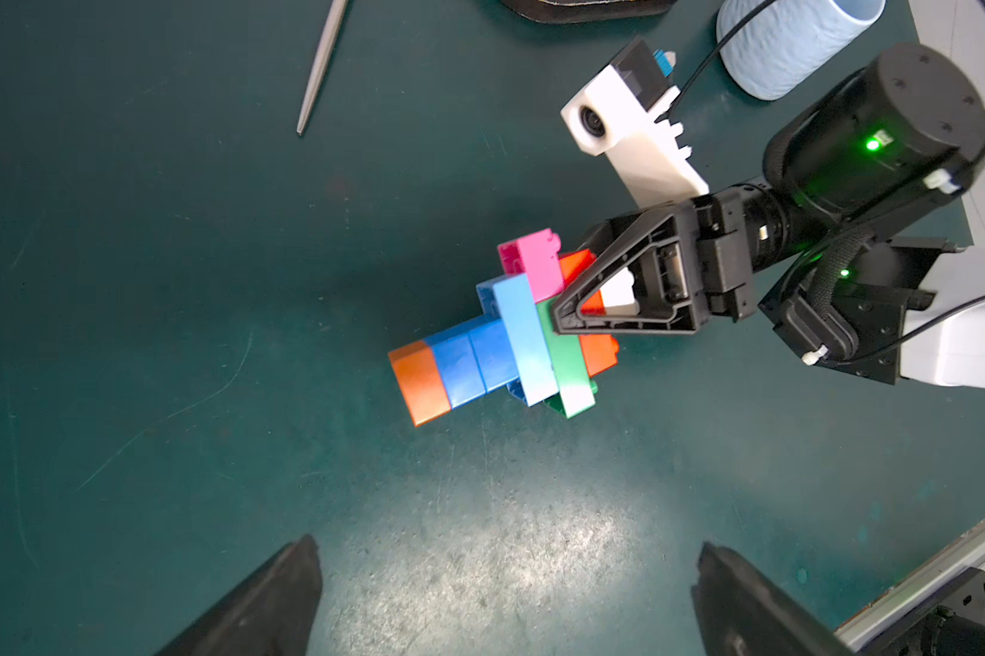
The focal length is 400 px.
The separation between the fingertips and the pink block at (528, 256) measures 13.7 cm.
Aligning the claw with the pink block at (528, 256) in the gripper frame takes 0.9 cm to the right and 3.7 cm up.
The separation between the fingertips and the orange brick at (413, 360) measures 10.6 cm.
